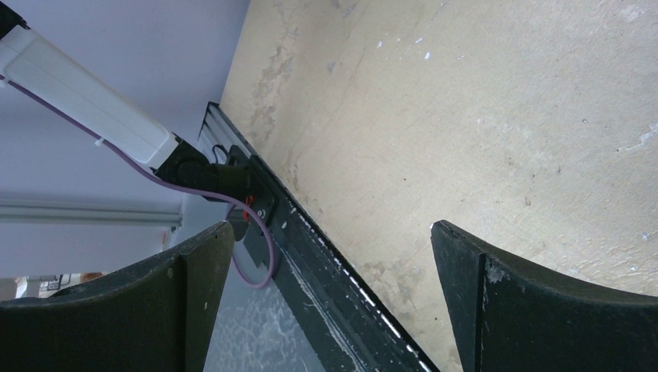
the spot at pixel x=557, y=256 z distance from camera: 226 mm
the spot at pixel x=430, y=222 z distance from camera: 305 mm
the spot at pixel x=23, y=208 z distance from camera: 650 mm
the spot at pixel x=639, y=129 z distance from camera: 200 mm
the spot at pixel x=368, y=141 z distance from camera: 374 mm
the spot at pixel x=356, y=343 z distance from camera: 356 mm
